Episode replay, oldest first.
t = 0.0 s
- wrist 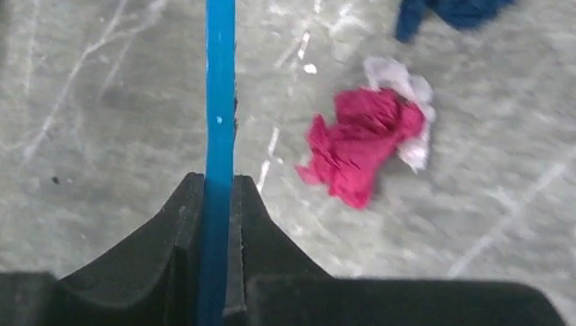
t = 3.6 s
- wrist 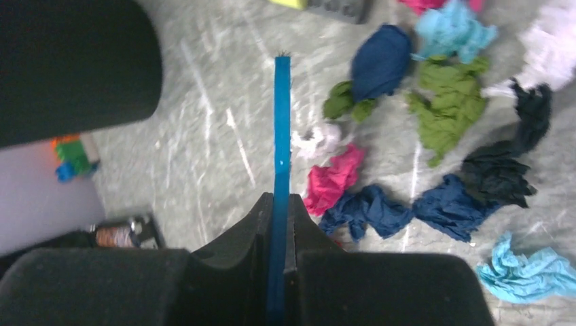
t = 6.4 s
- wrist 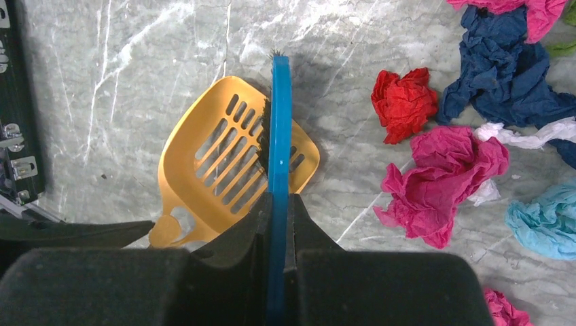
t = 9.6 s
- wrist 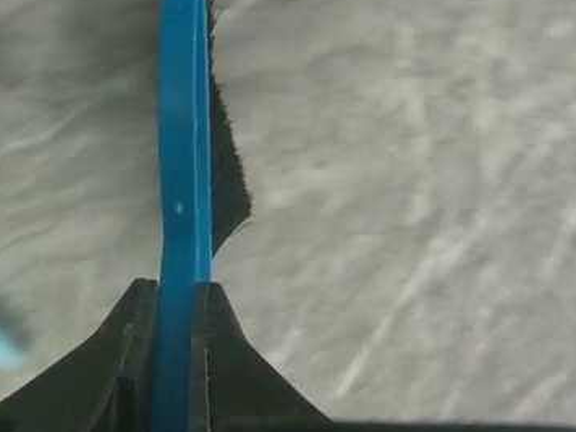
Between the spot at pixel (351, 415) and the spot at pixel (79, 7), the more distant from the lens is the spot at pixel (351, 415).
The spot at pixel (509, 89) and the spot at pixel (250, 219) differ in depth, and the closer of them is the spot at pixel (250, 219).
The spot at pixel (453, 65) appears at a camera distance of two hundred seventy-five millimetres.
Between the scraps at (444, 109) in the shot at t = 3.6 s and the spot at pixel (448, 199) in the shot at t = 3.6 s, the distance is sixty-three millimetres.
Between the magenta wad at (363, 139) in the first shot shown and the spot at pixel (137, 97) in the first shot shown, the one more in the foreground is the magenta wad at (363, 139) in the first shot shown.
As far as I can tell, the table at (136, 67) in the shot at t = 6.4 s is two hundred seventy-four millimetres from the camera.
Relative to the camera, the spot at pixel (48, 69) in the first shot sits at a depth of three hundred eighty-nine millimetres.
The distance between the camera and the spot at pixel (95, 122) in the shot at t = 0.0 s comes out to three hundred eighty millimetres.
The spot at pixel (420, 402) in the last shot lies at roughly three hundred forty-nine millimetres from the camera.
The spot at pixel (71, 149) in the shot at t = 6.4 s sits three hundred sixty-one millimetres from the camera.
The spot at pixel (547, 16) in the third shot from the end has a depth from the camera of one hundred seventy-one millimetres.
